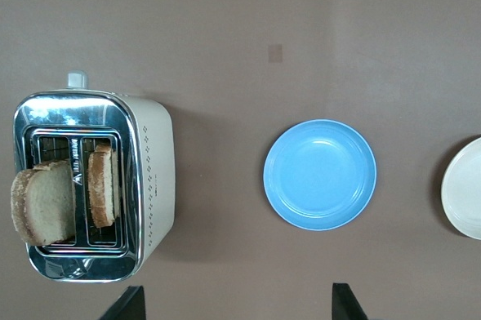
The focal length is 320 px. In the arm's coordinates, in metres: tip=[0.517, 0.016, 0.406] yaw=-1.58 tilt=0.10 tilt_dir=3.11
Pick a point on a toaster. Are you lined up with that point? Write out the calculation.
Toaster: at (59, 124)
Where the gripper would land: (255, 163)
Gap right in the image ≈ -0.230 m
Gap up in the image ≈ 0.082 m
Image right, in the arm's axes = (cos(yaw), sin(yaw)) = (cos(-1.58), sin(-1.58)) = (-0.009, -1.000)
Image up, in the arm's axes = (-sin(yaw), cos(yaw)) = (1.000, -0.009)
Move = gap right × image right + gap up × image up = -0.230 × (-0.009, -1.000) + 0.082 × (1.000, -0.009) = (0.084, 0.229) m
Goal = tip + move = (0.517, 0.016) + (0.084, 0.229) = (0.601, 0.245) m
Length of the move = √(0.084² + 0.229²) = 0.244 m
Lined up (within 0.02 m)? 0.244 ≥ 0.02, so no
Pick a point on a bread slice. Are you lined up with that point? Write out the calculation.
Bread slice: at (42, 195)
Where the gripper would land: (255, 163)
Gap right in the image ≈ -0.247 m
Gap up in the image ≈ 0.000 m
Image right, in the arm's axes = (cos(yaw), sin(yaw)) = (cos(-1.58), sin(-1.58)) = (-0.009, -1.000)
Image up, in the arm's axes = (-sin(yaw), cos(yaw)) = (1.000, -0.009)
Move = gap right × image right + gap up × image up = -0.247 × (-0.009, -1.000) + 0.000 × (1.000, -0.009) = (0.002, 0.247) m
Goal = tip + move = (0.517, 0.016) + (0.002, 0.247) = (0.519, 0.263) m
Length of the move = √(0.002² + 0.247²) = 0.247 m
Lined up (within 0.02 m)? 0.247 ≥ 0.02, so no
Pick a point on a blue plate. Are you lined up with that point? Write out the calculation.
Blue plate: at (320, 165)
Where the gripper would land: (255, 163)
Gap right in the image ≈ 0.116 m
Gap up in the image ≈ -0.004 m
Image right, in the arm's axes = (cos(yaw), sin(yaw)) = (cos(-1.58), sin(-1.58)) = (-0.009, -1.000)
Image up, in the arm's axes = (-sin(yaw), cos(yaw)) = (1.000, -0.009)
Move = gap right × image right + gap up × image up = 0.116 × (-0.009, -1.000) + (-0.004) × (1.000, -0.009) = (-0.005, -0.116) m
Goal = tip + move = (0.517, 0.016) + (-0.005, -0.116) = (0.512, -0.100) m
Length of the move = √((-0.005)² + (-0.116)²) = 0.116 m
Lined up (within 0.02 m)? 0.116 ≥ 0.02, so no
